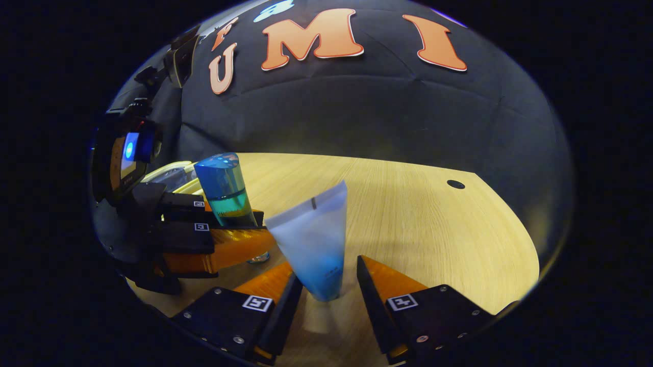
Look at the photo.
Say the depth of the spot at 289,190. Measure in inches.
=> 12.9 in.
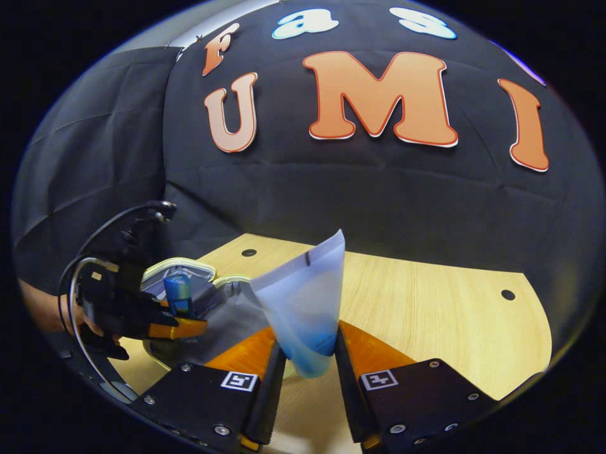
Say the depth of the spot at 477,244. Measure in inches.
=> 15.2 in.
